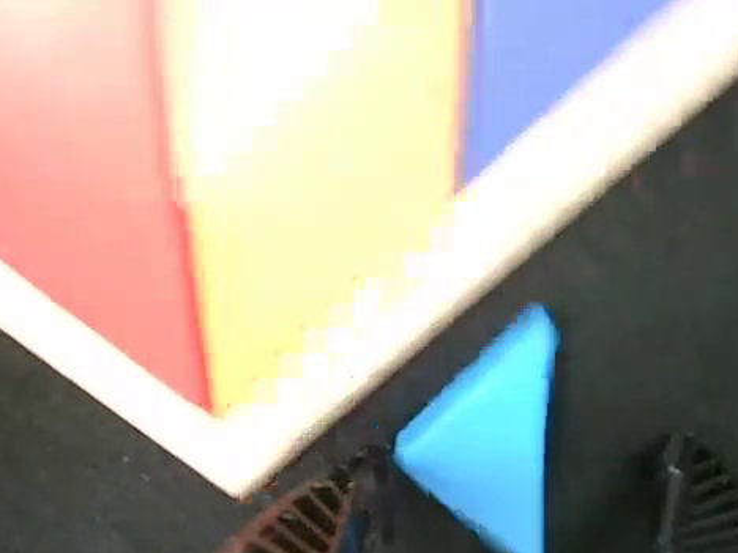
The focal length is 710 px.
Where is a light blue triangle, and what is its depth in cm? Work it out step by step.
Position in the image: (494, 434)
Opposite edges: (399, 430), (544, 439)
Size in the image = √((544 − 399)² + (439 − 430)²) = 145 px
Physical size ≈ 2.5 cm
Distance = focal length × physical size / size in the image = 710 × 2.5 / 145 = 12.2 cm
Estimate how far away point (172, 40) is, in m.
0.09
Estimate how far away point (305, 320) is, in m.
0.11
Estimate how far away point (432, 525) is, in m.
0.14
